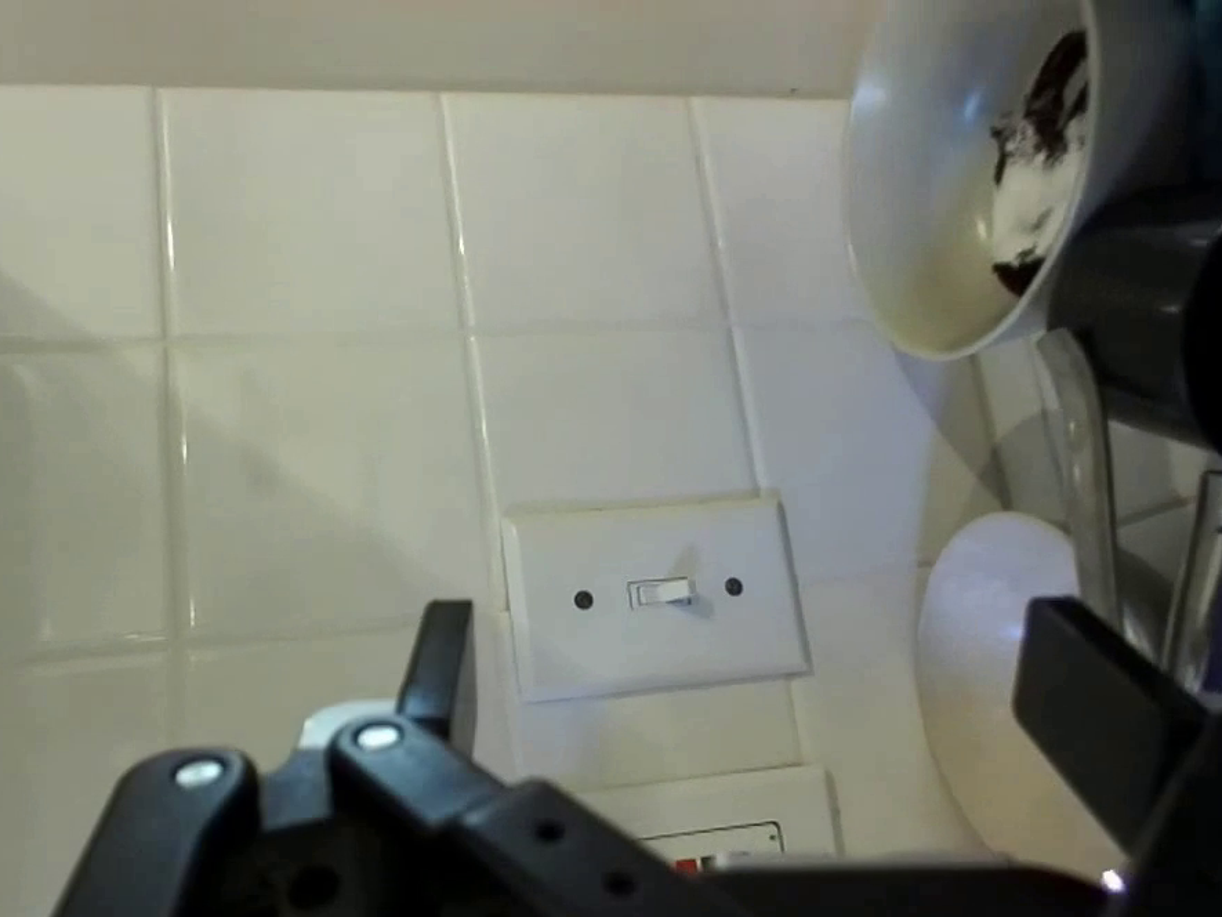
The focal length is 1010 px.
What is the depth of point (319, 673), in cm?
35.7
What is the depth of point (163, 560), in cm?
35.5
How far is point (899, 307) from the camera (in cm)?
40.0
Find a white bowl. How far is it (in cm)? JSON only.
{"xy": [957, 50], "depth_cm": 40.0}
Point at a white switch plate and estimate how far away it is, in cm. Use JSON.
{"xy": [613, 647], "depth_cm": 37.6}
